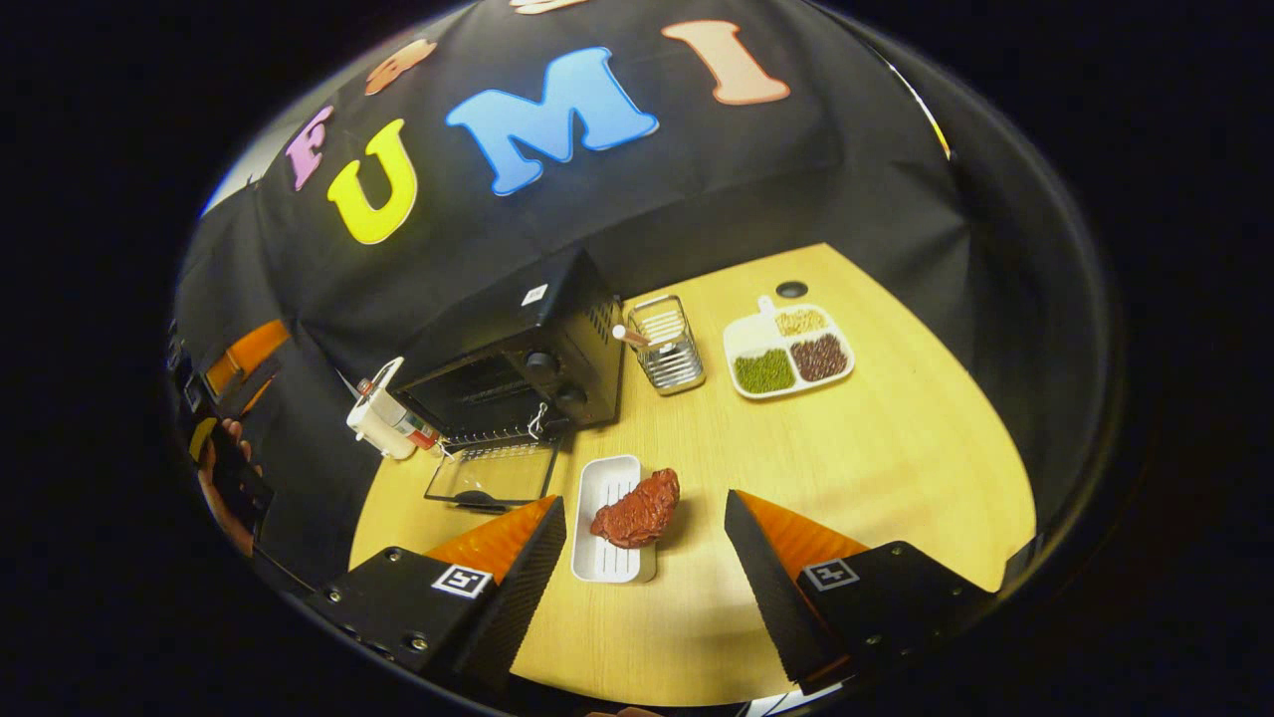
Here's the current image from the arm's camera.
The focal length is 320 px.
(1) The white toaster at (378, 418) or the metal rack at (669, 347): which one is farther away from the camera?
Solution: white toaster
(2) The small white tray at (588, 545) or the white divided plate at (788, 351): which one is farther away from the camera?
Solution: white divided plate
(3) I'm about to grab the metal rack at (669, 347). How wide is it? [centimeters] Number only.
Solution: 7.8
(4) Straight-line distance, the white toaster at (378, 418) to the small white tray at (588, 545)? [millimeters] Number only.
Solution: 546
